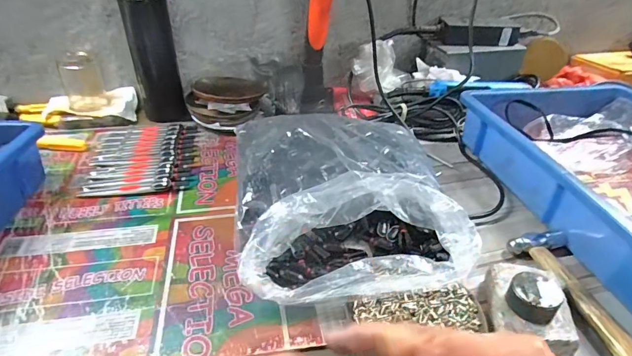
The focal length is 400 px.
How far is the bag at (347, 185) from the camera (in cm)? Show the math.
Edge pixels: (236, 234), (479, 234)
Actual span ~ 27.4 cm
Apparent span = 479 - 236 = 243 px
Distance from the camera = focal length * actual span / apparent span = 400 * 27.4 / 243 = 45.1 cm
